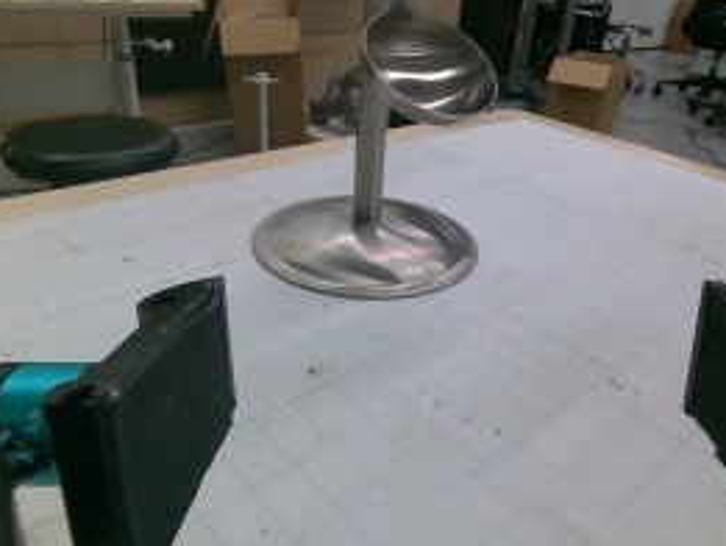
What distance separates the surface at (677, 544) from the camera in centimetres? Leave out the unit.
=> 20.9
Would you say the stand near (368, 104) sits under 50 centimeters away from the camera?
=> Yes
Give the 3D distance separating the ladle near (432, 68) and the stand near (368, 104). Answer in centimetres. Leave out the unit.
=> 4.4
